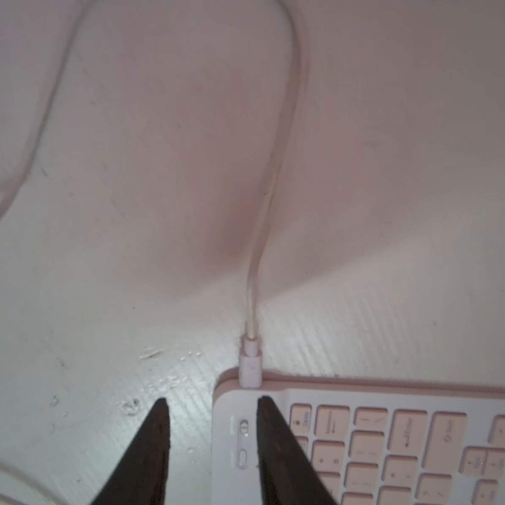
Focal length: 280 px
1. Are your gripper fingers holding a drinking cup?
No, they aren't.
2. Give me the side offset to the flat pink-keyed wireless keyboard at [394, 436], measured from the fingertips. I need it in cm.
Right: 8.4 centimetres
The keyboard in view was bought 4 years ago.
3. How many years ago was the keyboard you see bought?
4 years ago
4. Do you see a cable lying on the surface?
Yes, a thin pale cable is lying across the surface.
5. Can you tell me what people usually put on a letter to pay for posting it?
A postage stamp
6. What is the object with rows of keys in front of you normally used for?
It is normally used for typing text and commands into a computer or similar device.
